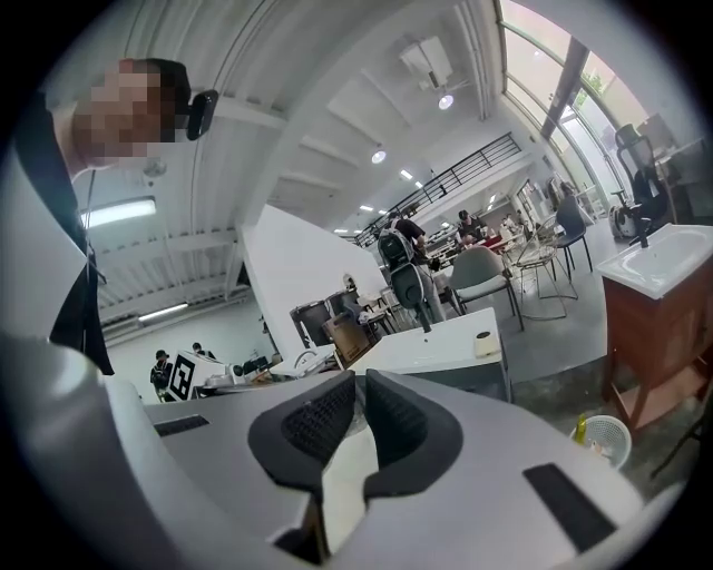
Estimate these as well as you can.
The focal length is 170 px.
Prompt: What is the depth value of pixel (421, 308)? [feet]
Response: 2.9

Prompt: Depth of pixel (439, 350) from the viewer? [feet]
Response: 2.1

Prompt: How much depth separates pixel (501, 285) from pixel (320, 271)? [feet]
Response: 6.7

Prompt: closer to camera: pixel (479, 155) or pixel (271, 244)?
Response: pixel (271, 244)

Prompt: What is the depth value of pixel (247, 283)? [feet]
Response: 12.0

Prompt: Pixel (271, 244) and pixel (439, 350): distance? [feet]
Response: 9.2

Prompt: How long would a straight line from pixel (421, 308) to pixel (320, 271) be? [feet]
Response: 8.5

